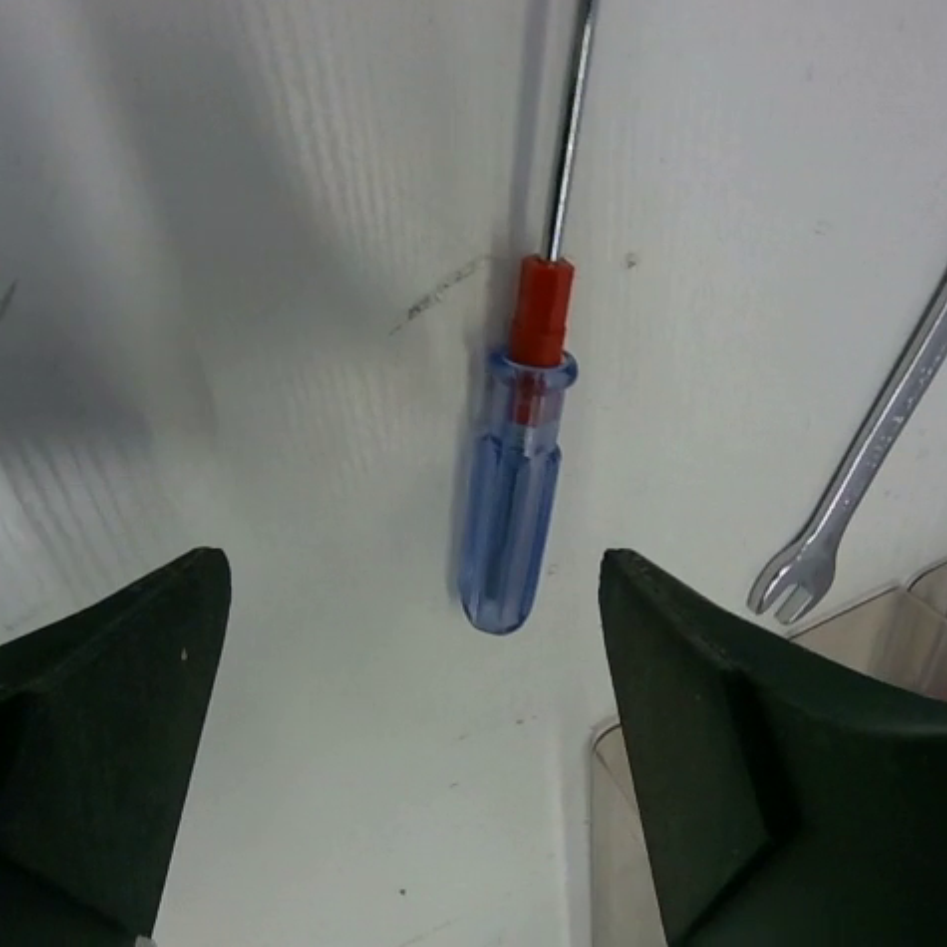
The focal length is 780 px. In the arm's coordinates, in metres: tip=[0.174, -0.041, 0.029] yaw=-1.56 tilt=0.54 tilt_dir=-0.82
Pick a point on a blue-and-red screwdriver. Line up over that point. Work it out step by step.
Blue-and-red screwdriver: pixel (511, 509)
Spot straight below the gripper: (345, 466)
Gap right in the image ≈ 0.037 m
Gap up in the image ≈ -0.014 m
Image right, in the arm's axes = (cos(yaw), sin(yaw)) = (cos(-1.56), sin(-1.56)) = (0.011, -1.000)
Image up, in the arm's axes = (-sin(yaw), cos(yaw)) = (1.000, 0.011)
Move = gap right * image right + gap up * image up = 0.037 * (0.011, -1.000) + (-0.014) * (1.000, 0.011) = (-0.014, -0.037) m
Goal = tip + move = (0.174, -0.041) + (-0.014, -0.037) = (0.160, -0.078) m
Distance to move = sqrt((-0.014)^2 + (-0.037)^2) = 0.040 m
Lined up before moving (within 0.02 m)? 0.040 >= 0.02, so no
